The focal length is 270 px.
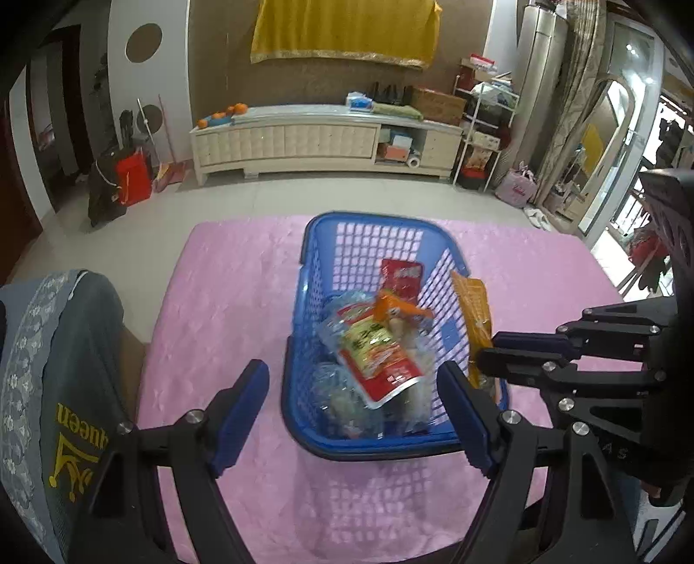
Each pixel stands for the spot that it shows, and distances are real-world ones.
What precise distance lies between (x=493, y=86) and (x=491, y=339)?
73.09 inches

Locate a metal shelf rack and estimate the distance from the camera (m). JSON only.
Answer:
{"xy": [482, 129], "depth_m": 1.398}

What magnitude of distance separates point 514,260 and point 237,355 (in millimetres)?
570

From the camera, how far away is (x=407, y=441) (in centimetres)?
15.8

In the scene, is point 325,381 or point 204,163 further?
point 204,163

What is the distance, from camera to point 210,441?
6.2 centimetres

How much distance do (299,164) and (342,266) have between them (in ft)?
4.510

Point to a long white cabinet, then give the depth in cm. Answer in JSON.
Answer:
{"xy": [303, 143], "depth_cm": 138.6}

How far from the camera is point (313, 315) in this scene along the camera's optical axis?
0.920 ft

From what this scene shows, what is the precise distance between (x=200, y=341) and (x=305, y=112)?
144.2cm

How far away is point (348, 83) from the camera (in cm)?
138.9

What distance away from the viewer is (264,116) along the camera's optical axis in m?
1.196

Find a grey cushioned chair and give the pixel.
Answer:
[47,390]

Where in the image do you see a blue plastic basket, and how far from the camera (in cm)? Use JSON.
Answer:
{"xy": [303, 299], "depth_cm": 22.7}

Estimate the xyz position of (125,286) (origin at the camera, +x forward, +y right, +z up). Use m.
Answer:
(0.883, -1.026, 0.022)

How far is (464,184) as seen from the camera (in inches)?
66.94

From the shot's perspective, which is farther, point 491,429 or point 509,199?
point 509,199

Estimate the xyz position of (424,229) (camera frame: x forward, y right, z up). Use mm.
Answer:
(333, 96, 80)

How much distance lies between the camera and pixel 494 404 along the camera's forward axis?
0.078 metres

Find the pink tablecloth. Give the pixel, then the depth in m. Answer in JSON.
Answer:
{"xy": [226, 303], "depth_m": 0.365}

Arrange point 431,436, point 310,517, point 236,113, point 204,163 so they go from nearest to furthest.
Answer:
point 431,436, point 310,517, point 236,113, point 204,163

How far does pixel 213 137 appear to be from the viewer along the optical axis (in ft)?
3.961
